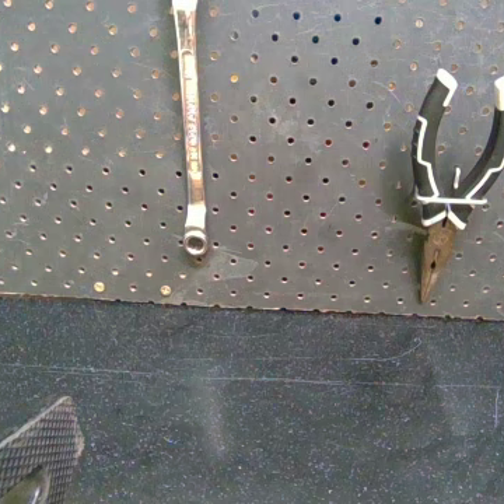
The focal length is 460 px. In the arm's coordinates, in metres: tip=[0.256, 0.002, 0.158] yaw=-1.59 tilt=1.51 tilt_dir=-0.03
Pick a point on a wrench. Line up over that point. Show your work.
Wrench: at (188, 126)
Where the gripper would land: below the image
Offset right in the image ≈ -0.080 m
Offset up in the image ≈ 0.238 m
Image right, in the arm's axes = (cos(yaw), sin(yaw)) = (cos(-1.59), sin(-1.59)) = (-0.019, -1.000)
Image up, in the arm's axes = (-sin(yaw), cos(yaw)) = (1.000, -0.019)
Move = offset right * image right + offset up * image up = -0.080 * (-0.019, -1.000) + 0.238 * (1.000, -0.019) = (0.240, 0.075) m
New position = tip + move = (0.256, 0.002) + (0.240, 0.075) = (0.496, 0.077) m
Length of the move = sqrt(0.240^2 + 0.075^2) = 0.251 m
Lined up before the move (within 0.02 m)? 0.251 >= 0.02, so no
